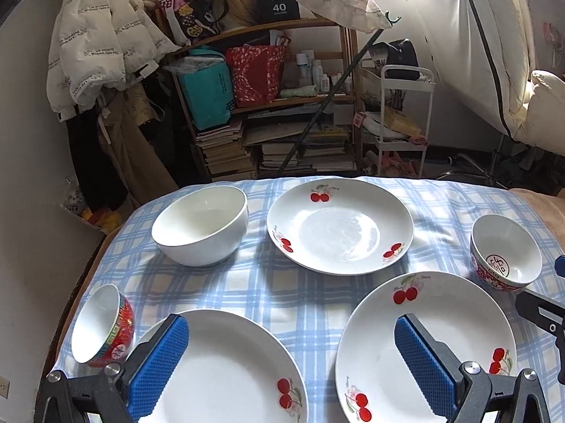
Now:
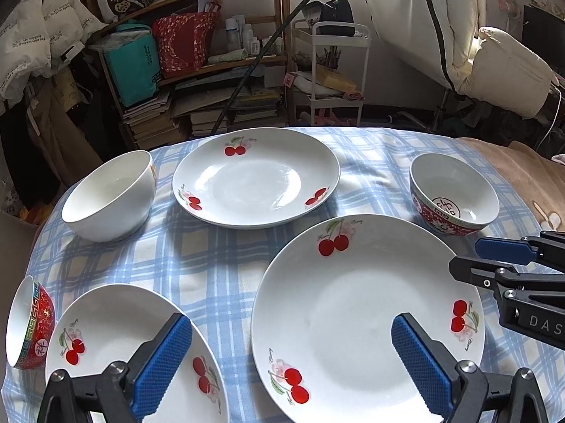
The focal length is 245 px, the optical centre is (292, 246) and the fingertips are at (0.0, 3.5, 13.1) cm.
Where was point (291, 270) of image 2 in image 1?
[370, 314]
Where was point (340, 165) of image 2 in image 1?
[413, 222]
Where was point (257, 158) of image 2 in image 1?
[339, 206]
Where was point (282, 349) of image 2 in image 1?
[356, 378]
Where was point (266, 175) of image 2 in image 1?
[349, 225]
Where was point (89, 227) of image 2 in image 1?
[181, 252]
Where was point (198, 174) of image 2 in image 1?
[287, 217]
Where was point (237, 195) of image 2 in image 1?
[324, 241]
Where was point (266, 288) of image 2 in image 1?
[351, 328]
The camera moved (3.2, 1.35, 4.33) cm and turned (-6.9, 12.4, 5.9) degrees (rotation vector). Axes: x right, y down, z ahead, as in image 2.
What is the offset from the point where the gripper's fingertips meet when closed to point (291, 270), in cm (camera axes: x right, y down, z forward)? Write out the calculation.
Match in image 1: (370, 314)
Lens distortion: too large to triangulate
Depth by eye ~ 19.6 cm
Right of the camera = (x - centre x) * depth / focal length = (291 - 292) * 19.6 / 245 = -0.1 cm
Down from the camera = (y - centre y) * depth / focal length = (270 - 246) * 19.6 / 245 = 1.9 cm
Offset = (right, down, depth) - fingertips = (-0.1, 1.9, 19.6) - (0.0, 3.5, 13.1) = (-0.1, -1.6, 6.5) cm
Between the fingers? no
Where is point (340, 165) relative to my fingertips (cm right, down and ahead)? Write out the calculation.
Match in image 1: (413, 222)
Lens distortion: significant, but it mostly cancels in the depth
Without the rotation = (413, 222) rotated by (6.9, -12.4, -5.9) degrees = (350, 186)
Shift in y = 186 - 165 = 21 px
Pixels from centre = 186 - 246 = -60 px
Depth = (focal length * move down - pixels from centre * move ahead) / shift = (245 * 1.35 - (-60) * 4.33) / 21 = (330.75 - (-259.8)) / 21 = 590.55 / 21 = 28.1 cm
Right of the camera ~ 5.9 cm
Down from the camera ~ -9.7 cm
Offset = (right, down, depth) - fingertips = (5.9, -9.7, 28.1) - (0.0, 3.5, 13.1) = (5.9, -13.2, 15.0) cm
Between the fingers? no
